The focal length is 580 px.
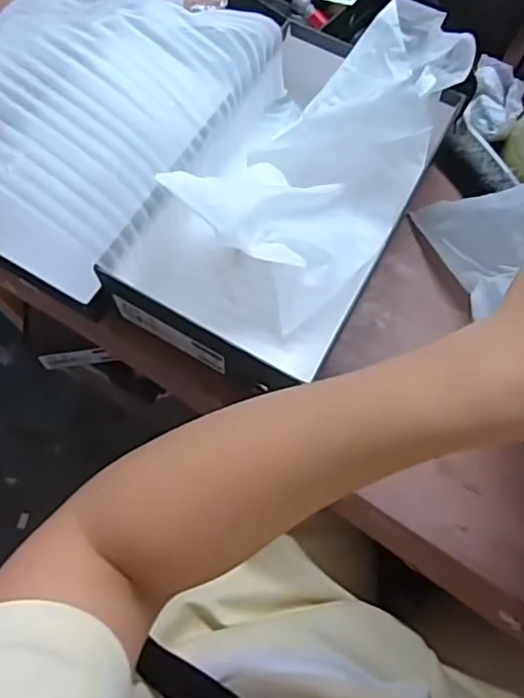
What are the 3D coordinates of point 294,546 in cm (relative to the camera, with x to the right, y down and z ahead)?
(2.7, 16.0, 51.5)

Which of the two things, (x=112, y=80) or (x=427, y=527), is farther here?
(x=427, y=527)

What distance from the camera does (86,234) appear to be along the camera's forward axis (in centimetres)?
40.3

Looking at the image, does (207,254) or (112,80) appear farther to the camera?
(207,254)

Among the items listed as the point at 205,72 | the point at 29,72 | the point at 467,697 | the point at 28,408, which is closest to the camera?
the point at 29,72

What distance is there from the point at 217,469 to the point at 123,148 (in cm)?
25.7

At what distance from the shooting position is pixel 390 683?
42.3cm

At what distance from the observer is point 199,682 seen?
0.426m

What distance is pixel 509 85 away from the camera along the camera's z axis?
522 mm

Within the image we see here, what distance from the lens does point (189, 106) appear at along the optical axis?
0.429 meters

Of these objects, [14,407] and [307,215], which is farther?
[14,407]

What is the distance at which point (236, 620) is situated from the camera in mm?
488

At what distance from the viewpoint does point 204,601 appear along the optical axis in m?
0.488

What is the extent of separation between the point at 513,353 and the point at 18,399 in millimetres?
1071

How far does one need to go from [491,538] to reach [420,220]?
26.7 cm

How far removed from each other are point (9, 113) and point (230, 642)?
405 mm

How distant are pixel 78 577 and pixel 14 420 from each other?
0.951 m

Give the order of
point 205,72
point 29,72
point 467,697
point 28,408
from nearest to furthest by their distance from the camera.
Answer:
point 29,72
point 205,72
point 467,697
point 28,408

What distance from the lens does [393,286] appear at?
51.4 cm

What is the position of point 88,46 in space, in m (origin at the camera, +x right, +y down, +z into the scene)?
(-0.126, -0.219, 0.395)

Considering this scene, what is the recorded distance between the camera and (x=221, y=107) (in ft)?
1.491

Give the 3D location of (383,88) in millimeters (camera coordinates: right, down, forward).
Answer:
(91, -197, 414)

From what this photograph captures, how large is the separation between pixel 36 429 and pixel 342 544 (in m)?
0.736
